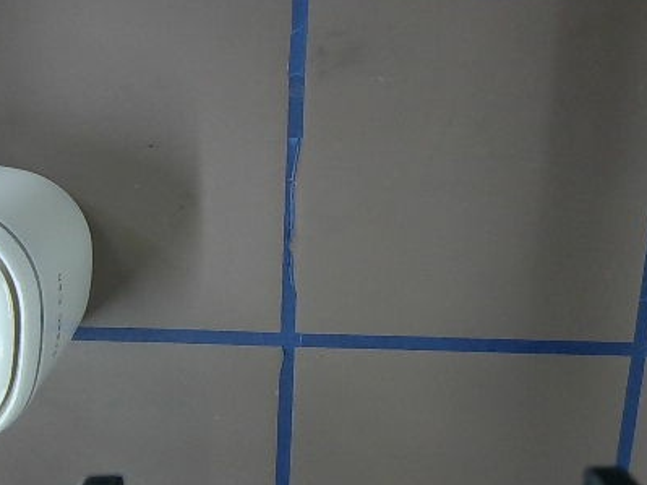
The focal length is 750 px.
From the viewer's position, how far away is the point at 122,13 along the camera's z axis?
0.448 m

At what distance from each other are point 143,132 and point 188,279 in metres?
0.101

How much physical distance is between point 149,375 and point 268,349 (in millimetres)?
83

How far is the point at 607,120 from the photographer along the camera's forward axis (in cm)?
47.4

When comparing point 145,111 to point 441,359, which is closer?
point 145,111

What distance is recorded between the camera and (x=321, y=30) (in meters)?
0.454

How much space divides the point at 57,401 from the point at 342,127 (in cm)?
27.2

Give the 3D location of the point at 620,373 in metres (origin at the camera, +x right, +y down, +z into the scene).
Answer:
(0.202, 0.089, 0.522)

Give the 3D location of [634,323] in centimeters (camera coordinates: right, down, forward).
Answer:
(20.8, 5.4, 51.2)

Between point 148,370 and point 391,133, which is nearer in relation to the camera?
point 391,133

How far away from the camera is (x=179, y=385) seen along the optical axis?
516mm

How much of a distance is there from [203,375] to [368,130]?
0.201 metres

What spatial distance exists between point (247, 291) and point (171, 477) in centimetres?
15.0

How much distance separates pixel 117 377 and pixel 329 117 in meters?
0.228

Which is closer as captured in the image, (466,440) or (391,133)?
(391,133)

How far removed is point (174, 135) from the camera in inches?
18.49

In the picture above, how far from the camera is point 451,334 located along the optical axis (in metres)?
0.511

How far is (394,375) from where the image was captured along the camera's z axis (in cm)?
51.8

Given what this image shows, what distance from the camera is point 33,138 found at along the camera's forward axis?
46.8cm

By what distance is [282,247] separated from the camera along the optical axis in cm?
49.2

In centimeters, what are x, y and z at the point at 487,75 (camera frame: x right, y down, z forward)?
(10.1, -10.4, 46.4)
